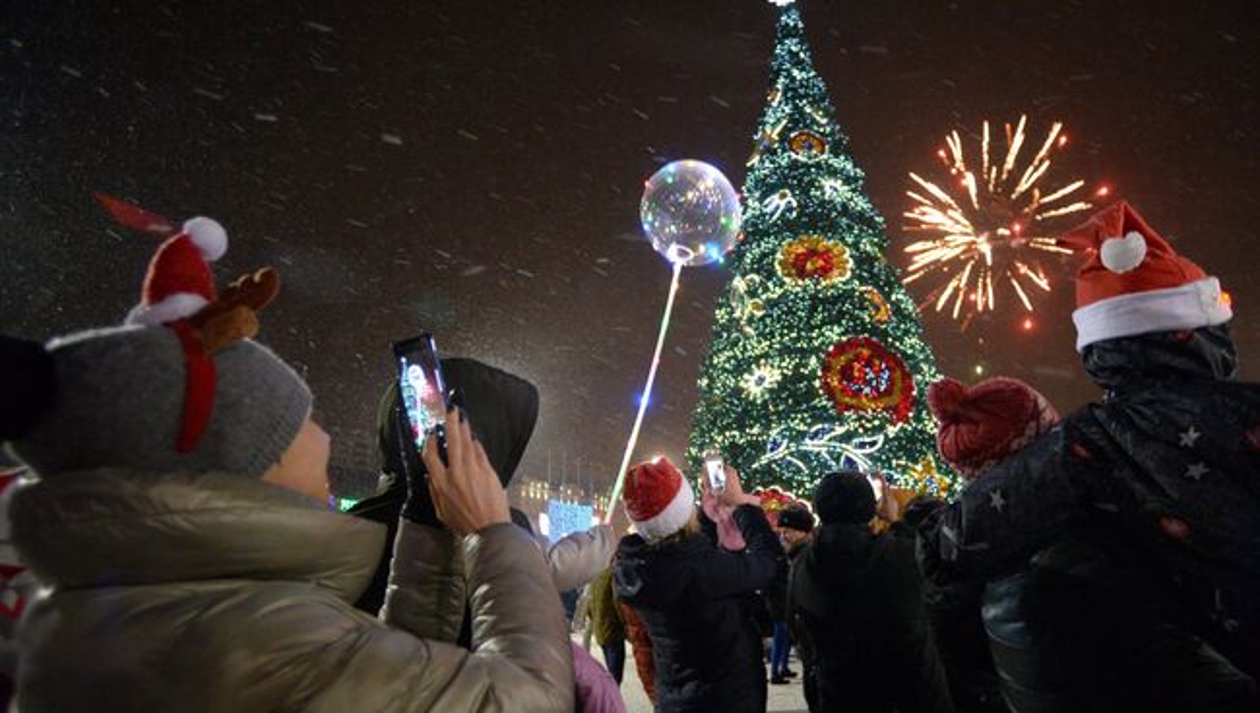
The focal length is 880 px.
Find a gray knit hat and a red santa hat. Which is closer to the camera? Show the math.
Gray knit hat: pixel (152, 405), depth ~ 90.7 cm
Red santa hat: pixel (1136, 281), depth ~ 135.1 cm
Compare the depths: 90.7 < 135.1
Closer to the camera: gray knit hat
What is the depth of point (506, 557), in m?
1.042
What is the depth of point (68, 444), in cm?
89.4
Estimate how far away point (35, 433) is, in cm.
88.9
